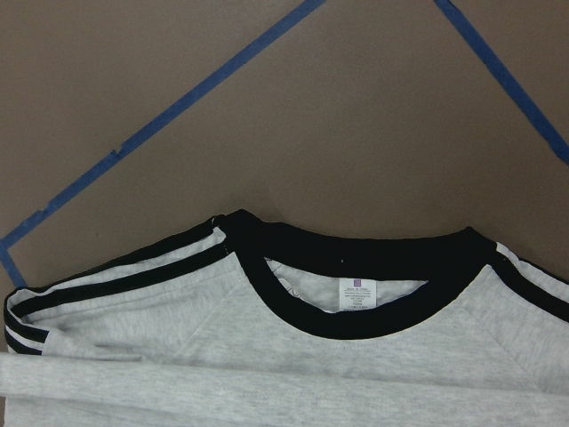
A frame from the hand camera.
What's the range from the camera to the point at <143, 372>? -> about 310 millimetres
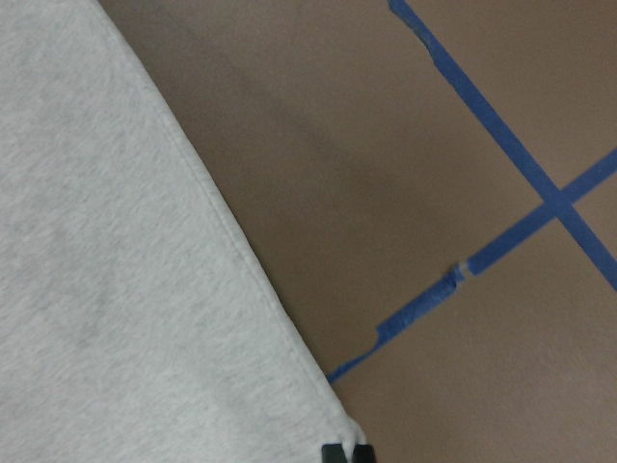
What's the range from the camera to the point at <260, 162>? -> about 250 millimetres
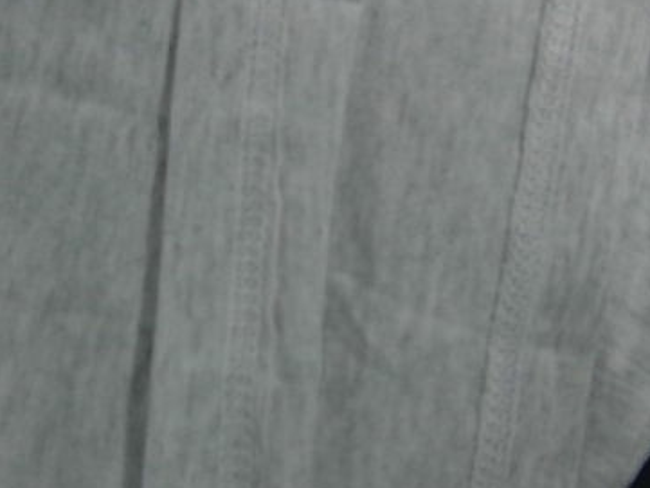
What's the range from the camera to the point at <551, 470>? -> about 167 millimetres
